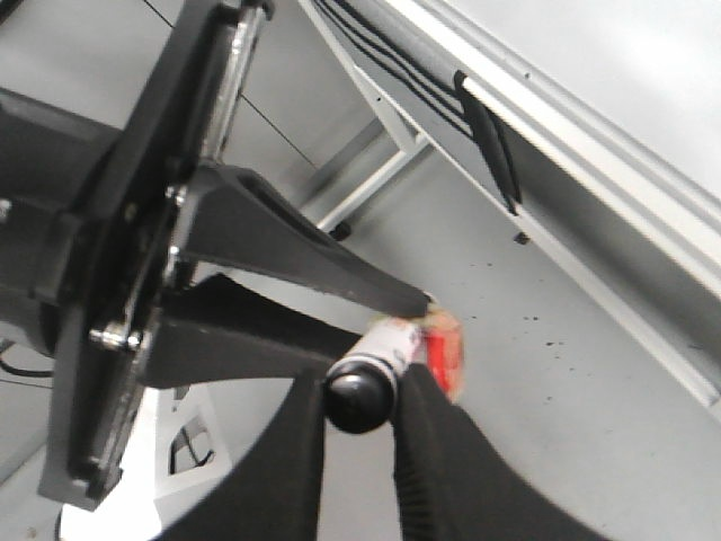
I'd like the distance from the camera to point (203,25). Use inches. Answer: About 5.9 in from the camera.
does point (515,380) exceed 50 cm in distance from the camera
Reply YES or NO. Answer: YES
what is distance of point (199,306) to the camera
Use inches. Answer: I'd say 6.1 in.
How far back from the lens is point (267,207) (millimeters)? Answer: 147 mm.
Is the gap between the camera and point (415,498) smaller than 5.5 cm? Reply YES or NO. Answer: NO
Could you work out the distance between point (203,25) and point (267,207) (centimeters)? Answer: Around 5.2 cm, point to point.
